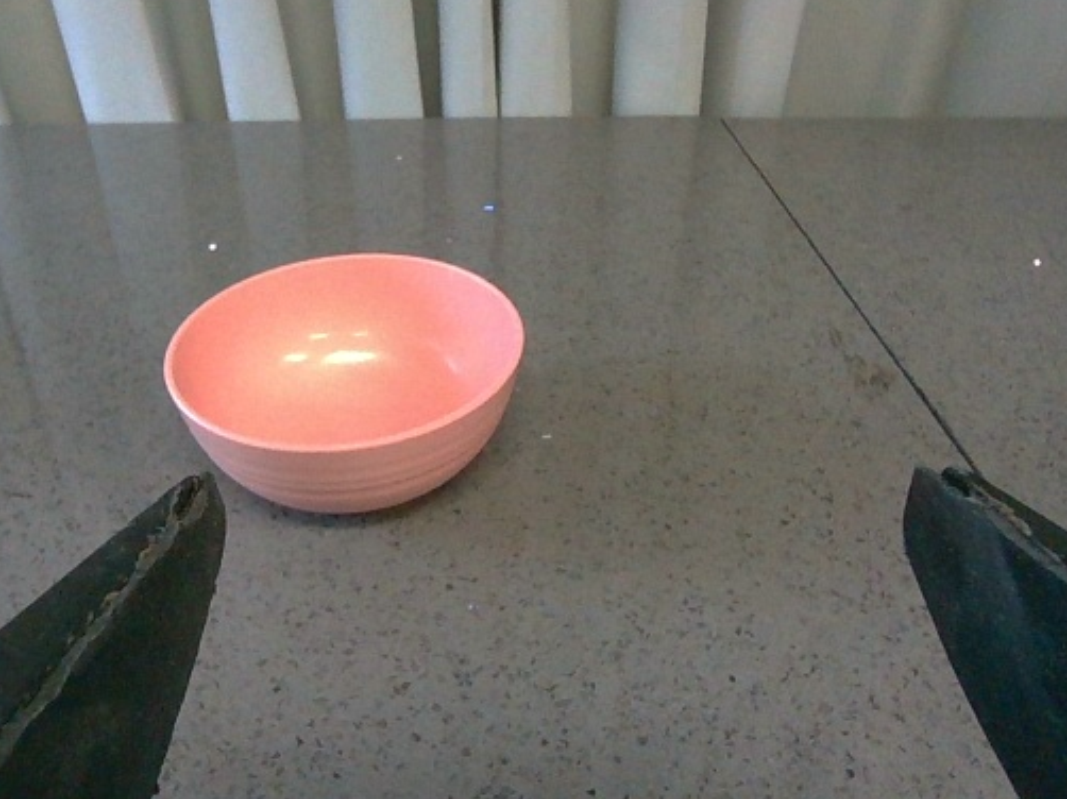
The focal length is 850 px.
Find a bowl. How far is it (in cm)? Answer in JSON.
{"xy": [347, 379], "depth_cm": 38.8}
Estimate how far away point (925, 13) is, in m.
0.71
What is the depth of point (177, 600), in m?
0.09
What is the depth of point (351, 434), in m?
0.36
